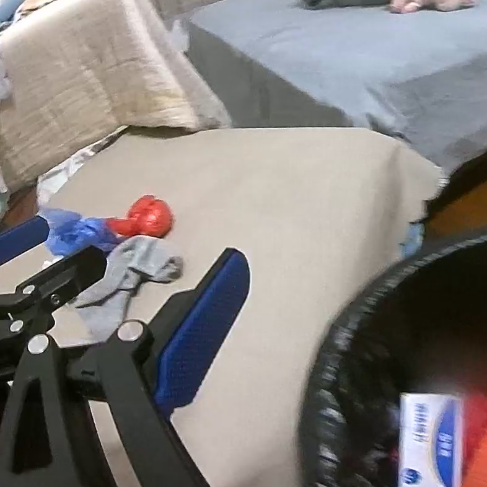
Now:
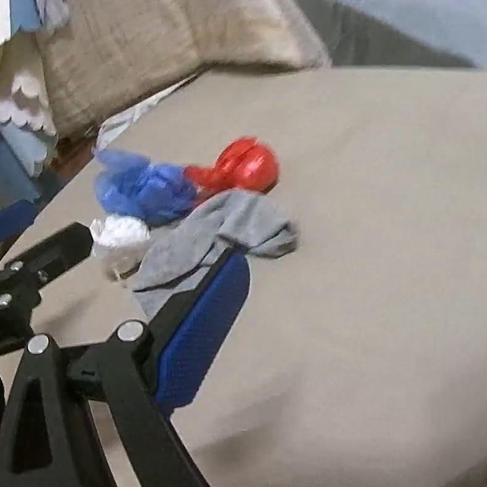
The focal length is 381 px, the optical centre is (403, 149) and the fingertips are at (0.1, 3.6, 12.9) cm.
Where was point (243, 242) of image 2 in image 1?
[146, 272]
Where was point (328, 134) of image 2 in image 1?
[208, 188]
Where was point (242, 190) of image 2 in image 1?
[145, 236]
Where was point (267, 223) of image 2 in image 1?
[162, 258]
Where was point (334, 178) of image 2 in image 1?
[209, 223]
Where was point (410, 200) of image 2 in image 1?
[259, 238]
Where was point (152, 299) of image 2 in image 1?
[89, 313]
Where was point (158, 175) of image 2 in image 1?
[88, 226]
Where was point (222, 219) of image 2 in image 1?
[132, 257]
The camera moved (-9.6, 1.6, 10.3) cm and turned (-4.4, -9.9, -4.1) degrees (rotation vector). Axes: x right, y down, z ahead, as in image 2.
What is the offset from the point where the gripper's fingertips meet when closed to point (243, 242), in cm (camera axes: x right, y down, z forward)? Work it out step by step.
Match in image 1: (146, 272)
Lens distortion: too large to triangulate
Depth ≈ 26.0 cm
Right of the camera ≈ -11.9 cm
Down from the camera ≈ 7.0 cm
Offset = (right, down, depth) - fingertips = (-11.9, 7.0, 26.0) - (0.1, 3.6, 12.9) = (-12.0, 3.4, 13.1) cm
If I closed now, would that point be between the fingertips? no
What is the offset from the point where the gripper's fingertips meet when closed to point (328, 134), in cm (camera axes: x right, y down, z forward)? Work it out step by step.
Match in image 1: (208, 188)
Lens distortion: too large to triangulate
Depth ≈ 38.2 cm
Right of the camera = (x - centre x) · depth / focal length = (328 - 403) · 38.2 / 381 = -7.5 cm
Down from the camera = (y - centre y) · depth / focal length = (134 - 149) · 38.2 / 381 = -1.5 cm
Offset = (right, down, depth) - fingertips = (-7.5, -1.5, 38.2) - (0.1, 3.6, 12.9) = (-7.6, -5.1, 25.3) cm
If I closed now, would that point be between the fingertips? no
